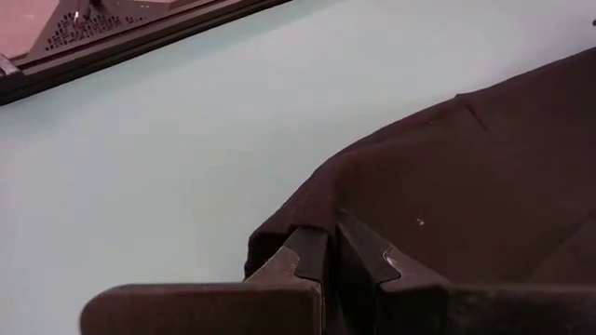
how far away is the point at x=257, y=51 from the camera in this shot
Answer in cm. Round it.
Its depth is about 28 centimetres.

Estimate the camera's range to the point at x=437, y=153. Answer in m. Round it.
I'd say 0.23 metres.

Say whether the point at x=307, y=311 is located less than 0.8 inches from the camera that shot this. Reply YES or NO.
NO

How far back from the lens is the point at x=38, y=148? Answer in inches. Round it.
I'd estimate 8 inches.

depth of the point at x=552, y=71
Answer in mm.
I'd say 272 millimetres.

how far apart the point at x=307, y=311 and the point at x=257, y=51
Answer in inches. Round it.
Just about 11 inches.

